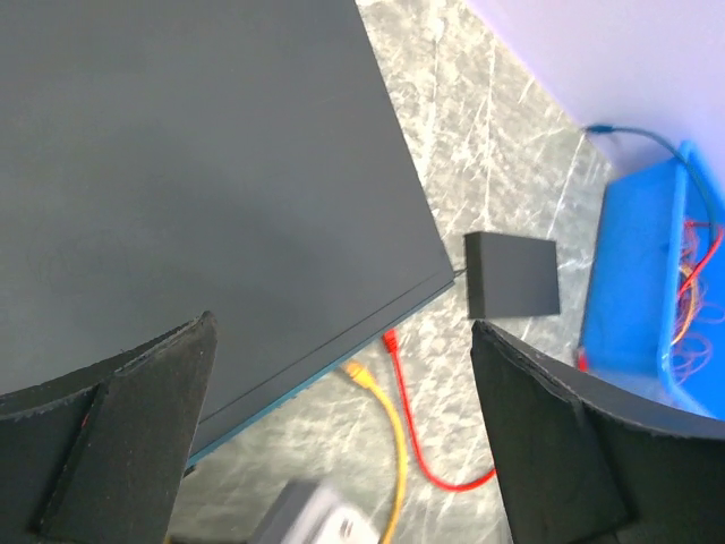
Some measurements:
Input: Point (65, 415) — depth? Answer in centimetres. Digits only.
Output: 7
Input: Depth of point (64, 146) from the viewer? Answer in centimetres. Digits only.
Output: 25
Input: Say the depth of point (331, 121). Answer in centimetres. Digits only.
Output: 36
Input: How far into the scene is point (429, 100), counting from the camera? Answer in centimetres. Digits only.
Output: 50
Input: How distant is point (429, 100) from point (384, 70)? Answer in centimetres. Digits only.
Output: 7
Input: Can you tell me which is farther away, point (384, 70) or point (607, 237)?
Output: point (607, 237)
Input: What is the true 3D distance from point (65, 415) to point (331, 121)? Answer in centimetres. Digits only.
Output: 33
